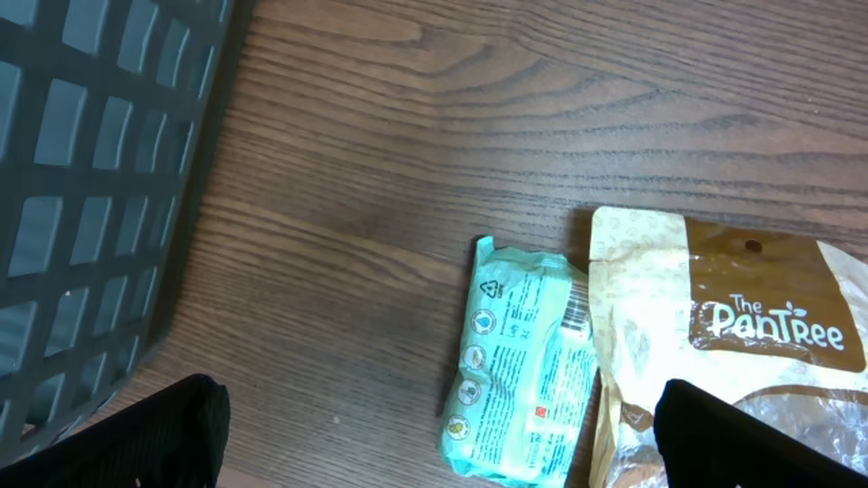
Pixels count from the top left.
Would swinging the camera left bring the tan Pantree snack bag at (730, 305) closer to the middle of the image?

No

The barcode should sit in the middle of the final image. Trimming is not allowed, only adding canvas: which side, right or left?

Right

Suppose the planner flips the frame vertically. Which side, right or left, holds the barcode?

Right

